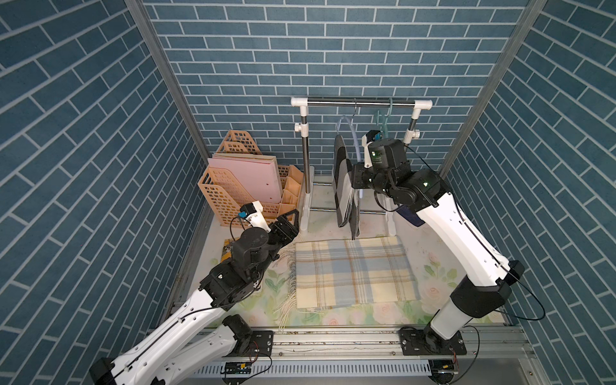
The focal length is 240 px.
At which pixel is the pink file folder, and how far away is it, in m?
(260, 181), 0.923 m
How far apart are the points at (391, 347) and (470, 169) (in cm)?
79.9
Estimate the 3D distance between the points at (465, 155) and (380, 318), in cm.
81.1
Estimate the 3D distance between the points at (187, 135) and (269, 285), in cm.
72.3
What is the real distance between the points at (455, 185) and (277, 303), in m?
0.980
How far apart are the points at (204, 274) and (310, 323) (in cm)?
44.1
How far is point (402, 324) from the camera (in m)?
0.799
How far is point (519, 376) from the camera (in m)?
0.719
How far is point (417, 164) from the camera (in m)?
1.224
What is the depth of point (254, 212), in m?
0.595
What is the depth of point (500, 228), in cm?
87.2
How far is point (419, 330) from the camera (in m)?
0.774
